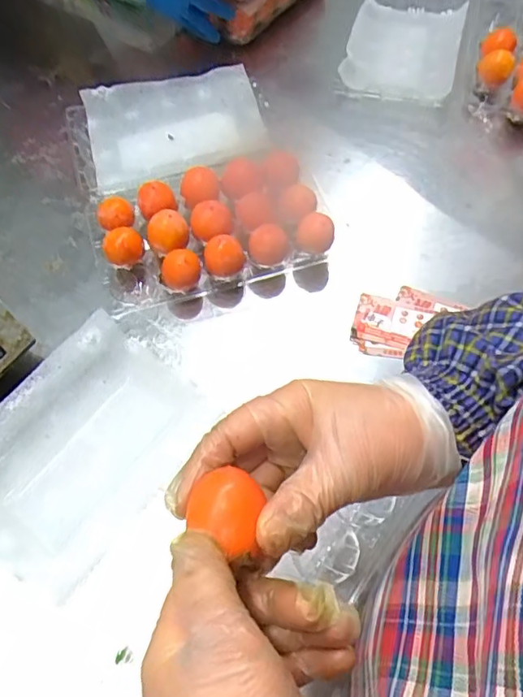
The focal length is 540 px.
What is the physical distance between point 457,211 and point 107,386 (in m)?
0.406

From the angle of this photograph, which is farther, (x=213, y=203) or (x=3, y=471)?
(x=213, y=203)

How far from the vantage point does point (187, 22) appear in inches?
26.26

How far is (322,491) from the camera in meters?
0.241

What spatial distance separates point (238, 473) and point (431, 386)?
0.346ft

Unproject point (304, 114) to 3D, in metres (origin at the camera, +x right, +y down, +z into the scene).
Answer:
(0.052, -0.283, 0.654)

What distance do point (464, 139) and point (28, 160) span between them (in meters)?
0.515

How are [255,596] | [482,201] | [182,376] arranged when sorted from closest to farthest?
[255,596] → [182,376] → [482,201]

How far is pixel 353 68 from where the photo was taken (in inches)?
26.30

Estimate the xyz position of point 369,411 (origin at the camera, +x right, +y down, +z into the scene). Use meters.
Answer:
(0.052, 0.030, 0.258)

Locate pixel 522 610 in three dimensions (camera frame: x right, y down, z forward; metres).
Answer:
(0.078, 0.078, 0.162)

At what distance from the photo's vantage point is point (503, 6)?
2.303 ft

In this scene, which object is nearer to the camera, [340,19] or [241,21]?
[241,21]

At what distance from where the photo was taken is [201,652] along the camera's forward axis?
0.187m

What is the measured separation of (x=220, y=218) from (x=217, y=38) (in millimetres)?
332

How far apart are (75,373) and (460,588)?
0.349 m

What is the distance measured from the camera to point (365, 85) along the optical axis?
658 millimetres

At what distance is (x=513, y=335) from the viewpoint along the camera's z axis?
11.26 inches

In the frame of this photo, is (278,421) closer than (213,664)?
No

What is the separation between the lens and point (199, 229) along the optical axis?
0.528 meters

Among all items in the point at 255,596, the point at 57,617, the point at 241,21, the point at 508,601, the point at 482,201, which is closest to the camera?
the point at 508,601

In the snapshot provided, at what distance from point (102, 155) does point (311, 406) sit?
471 millimetres

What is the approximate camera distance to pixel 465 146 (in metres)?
0.638
